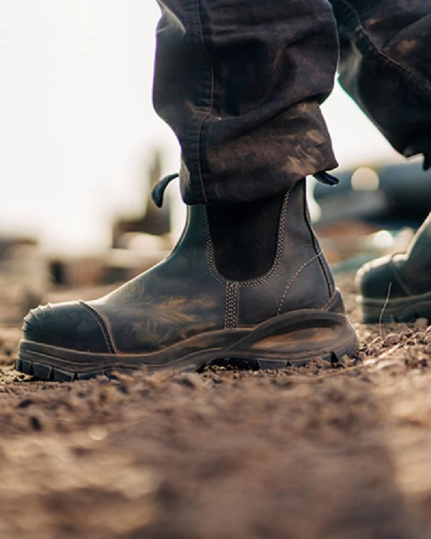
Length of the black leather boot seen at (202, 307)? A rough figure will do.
12 inches.
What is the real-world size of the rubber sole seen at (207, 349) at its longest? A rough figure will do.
12 inches.
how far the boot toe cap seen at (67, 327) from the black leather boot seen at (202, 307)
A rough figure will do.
5 inches.
